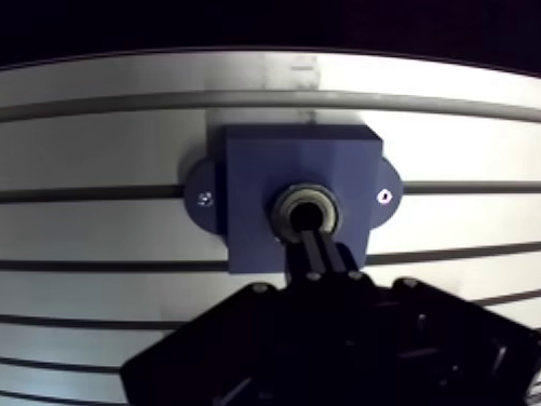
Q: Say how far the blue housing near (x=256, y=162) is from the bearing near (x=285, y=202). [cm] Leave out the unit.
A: 2
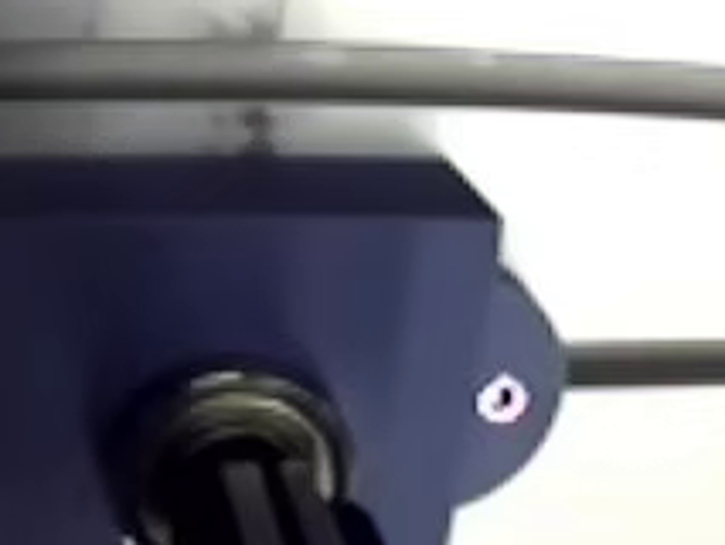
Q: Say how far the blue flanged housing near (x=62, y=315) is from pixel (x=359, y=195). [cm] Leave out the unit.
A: 4
